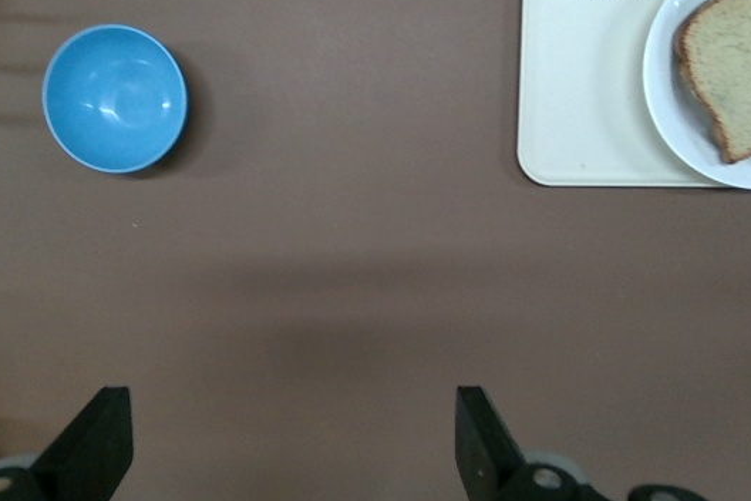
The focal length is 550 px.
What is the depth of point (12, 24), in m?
0.556
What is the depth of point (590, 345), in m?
0.548
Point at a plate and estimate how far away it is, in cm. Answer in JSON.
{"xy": [682, 120], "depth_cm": 51.9}
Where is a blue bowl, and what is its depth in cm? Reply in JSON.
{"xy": [115, 90], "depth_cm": 55.2}
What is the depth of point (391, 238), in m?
0.552
